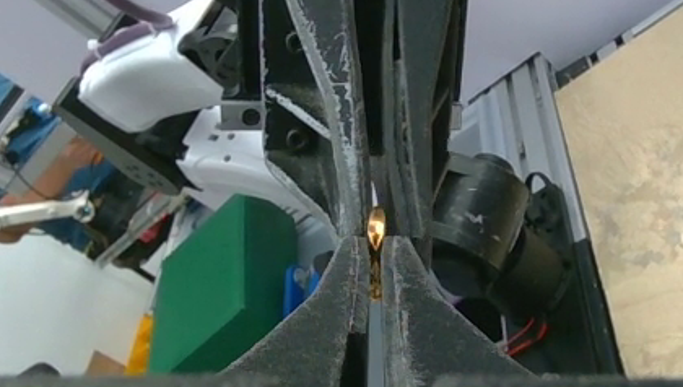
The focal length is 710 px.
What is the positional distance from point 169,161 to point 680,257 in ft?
1.264

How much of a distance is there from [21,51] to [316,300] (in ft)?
2.526

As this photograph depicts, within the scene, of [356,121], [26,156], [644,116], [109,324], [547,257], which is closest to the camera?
[356,121]

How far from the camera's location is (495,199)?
18.67 inches

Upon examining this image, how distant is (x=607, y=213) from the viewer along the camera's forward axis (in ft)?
1.832

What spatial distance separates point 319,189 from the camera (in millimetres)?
198

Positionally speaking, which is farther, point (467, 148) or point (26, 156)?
point (26, 156)

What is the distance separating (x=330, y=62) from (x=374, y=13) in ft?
0.097

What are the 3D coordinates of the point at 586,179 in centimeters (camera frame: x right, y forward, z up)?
(21.2, 59.9, 1.2)

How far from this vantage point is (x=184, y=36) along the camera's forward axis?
1.335ft

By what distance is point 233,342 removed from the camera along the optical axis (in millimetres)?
754

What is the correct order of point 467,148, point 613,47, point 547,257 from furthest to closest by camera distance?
point 467,148
point 613,47
point 547,257

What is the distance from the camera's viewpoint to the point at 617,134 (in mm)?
600

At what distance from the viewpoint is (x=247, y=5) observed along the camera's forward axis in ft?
0.695

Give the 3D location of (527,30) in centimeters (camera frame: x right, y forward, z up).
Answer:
(19.7, 73.1, 17.2)

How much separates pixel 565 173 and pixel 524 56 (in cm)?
18.8

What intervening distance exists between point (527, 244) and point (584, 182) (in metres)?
0.122

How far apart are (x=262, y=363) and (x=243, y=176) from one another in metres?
0.448

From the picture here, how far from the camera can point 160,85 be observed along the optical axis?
485 mm

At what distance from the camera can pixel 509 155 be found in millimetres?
695

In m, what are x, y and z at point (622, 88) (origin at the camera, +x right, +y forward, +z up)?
(0.256, 0.627, 0.096)

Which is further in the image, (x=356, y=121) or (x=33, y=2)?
(x=33, y=2)

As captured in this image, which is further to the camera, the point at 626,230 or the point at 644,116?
the point at 644,116
